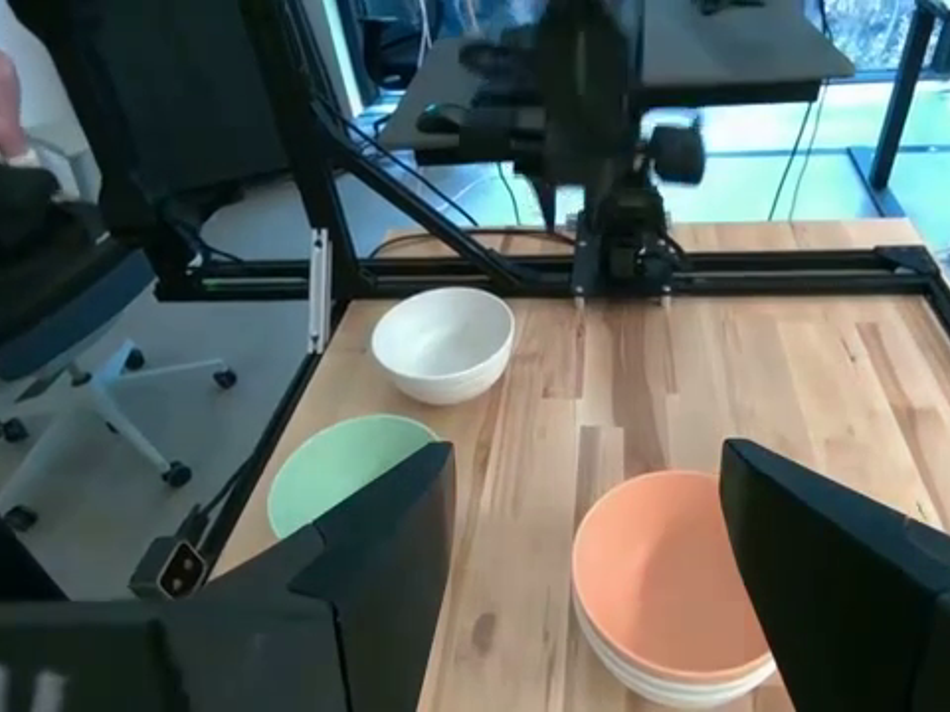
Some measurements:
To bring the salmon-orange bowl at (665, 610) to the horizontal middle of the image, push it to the left.
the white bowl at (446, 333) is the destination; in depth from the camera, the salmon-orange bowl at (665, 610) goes farther
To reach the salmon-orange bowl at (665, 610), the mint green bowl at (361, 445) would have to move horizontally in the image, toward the right.
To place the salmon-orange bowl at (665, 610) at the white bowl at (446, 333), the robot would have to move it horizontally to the left in the image.
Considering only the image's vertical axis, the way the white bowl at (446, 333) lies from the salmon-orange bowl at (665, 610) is up.
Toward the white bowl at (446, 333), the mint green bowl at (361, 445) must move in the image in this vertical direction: up.
